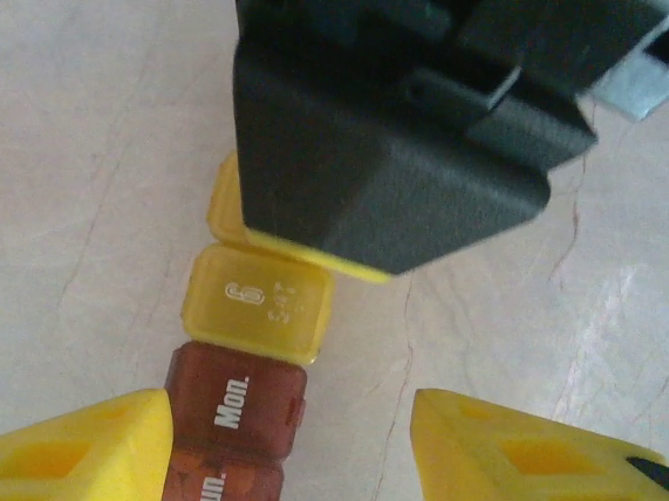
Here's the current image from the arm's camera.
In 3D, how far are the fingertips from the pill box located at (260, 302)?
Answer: approximately 43 mm
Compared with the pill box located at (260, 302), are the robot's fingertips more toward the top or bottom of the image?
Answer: bottom
